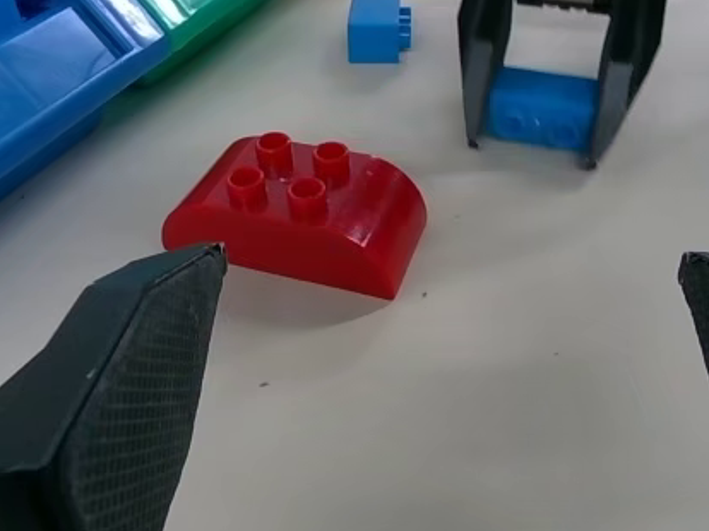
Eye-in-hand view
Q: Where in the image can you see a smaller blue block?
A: (375, 24)
